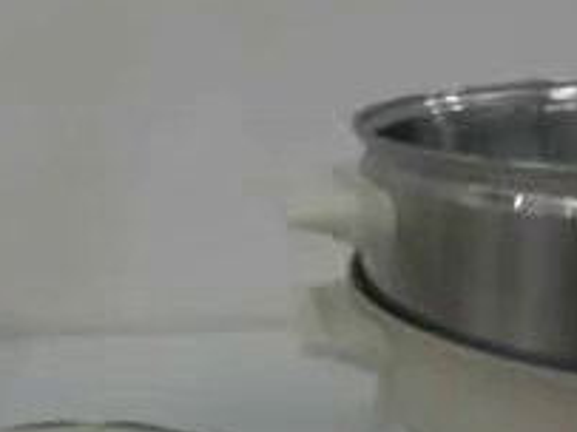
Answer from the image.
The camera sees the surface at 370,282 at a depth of 452 millimeters.
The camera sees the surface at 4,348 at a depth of 756 millimeters.
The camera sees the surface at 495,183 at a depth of 363 millimeters.
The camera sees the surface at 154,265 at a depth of 792 millimeters.
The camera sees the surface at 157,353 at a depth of 744 millimeters.
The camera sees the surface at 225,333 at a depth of 779 millimeters.
